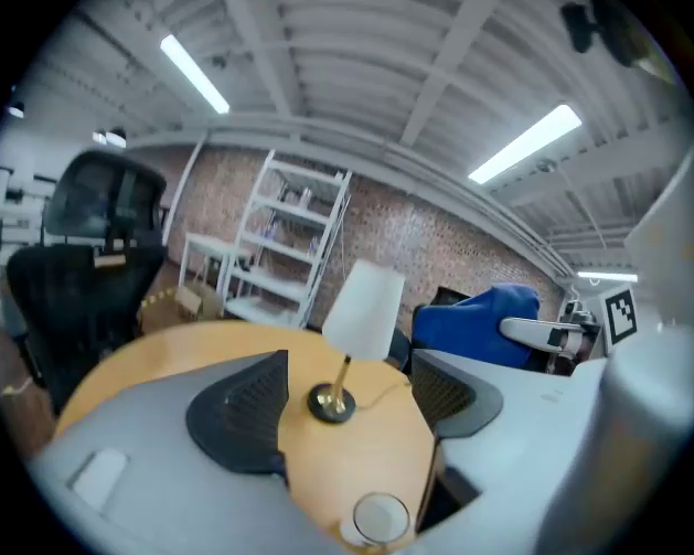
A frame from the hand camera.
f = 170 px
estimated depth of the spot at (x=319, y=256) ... 172.6 centimeters
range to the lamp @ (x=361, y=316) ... 31.2 centimeters
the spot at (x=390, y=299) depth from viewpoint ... 31.9 centimeters
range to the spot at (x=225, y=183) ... 229.6 centimeters
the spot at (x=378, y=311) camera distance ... 31.2 centimeters
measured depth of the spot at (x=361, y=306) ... 31.4 centimeters
